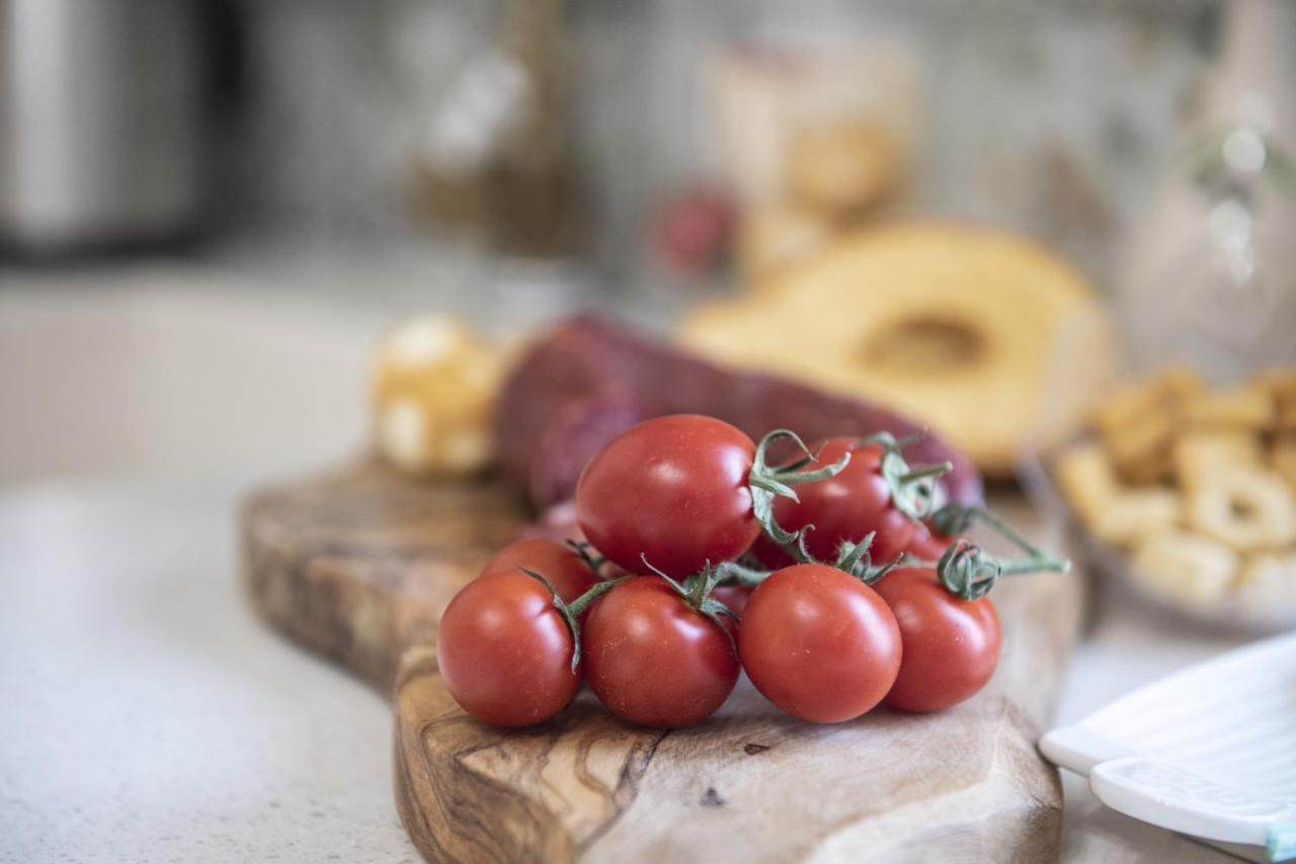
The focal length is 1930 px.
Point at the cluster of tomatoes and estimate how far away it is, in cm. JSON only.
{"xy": [734, 586], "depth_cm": 40.1}
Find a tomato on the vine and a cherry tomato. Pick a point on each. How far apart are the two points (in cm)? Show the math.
Tomato on the vine: pixel (855, 503), depth ≈ 39.9 cm
Cherry tomato: pixel (670, 495), depth ≈ 37.9 cm
Gap in the image plane ≈ 3.8 cm
Depth gap = 39.9 − 37.9 = 2.0 cm
Straight-line distance = √(gap in the image plane² + depth gap²) = √(3.8² + 2.0²) = 4.3 cm
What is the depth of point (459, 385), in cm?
58.3
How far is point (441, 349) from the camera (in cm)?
59.0
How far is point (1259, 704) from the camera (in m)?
0.420
